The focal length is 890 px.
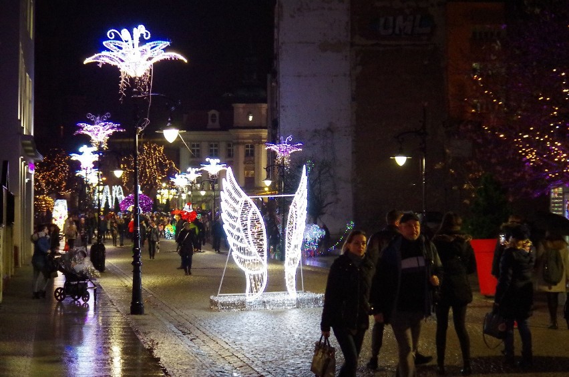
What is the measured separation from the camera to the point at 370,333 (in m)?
14.0

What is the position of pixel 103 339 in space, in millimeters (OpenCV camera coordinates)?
(-2722, 2276, 13320)

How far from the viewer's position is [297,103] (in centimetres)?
5634

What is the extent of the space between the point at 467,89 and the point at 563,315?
1495 inches

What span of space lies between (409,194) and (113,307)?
122ft

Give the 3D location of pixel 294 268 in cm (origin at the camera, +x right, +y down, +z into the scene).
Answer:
(20, 166, 1838)

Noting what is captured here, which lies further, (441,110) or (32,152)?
(441,110)

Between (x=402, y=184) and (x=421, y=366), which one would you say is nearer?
(x=421, y=366)

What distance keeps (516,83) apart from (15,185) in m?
16.7

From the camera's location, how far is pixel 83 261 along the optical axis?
20.0 m

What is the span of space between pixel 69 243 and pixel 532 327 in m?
26.8

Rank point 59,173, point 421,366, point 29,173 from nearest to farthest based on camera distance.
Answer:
1. point 421,366
2. point 29,173
3. point 59,173

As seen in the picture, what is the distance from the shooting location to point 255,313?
17.0m

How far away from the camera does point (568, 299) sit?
1367 centimetres

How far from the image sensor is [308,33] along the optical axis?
5588cm

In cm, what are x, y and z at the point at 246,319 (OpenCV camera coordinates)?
(-69, 237, 1602)

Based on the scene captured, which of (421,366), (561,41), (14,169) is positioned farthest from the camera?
(14,169)

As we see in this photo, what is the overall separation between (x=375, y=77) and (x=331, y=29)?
4.08m

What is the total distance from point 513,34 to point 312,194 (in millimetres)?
22113

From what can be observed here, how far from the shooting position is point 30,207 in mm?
37844

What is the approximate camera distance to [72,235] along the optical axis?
3706 cm

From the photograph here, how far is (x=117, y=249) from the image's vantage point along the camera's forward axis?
4766 centimetres
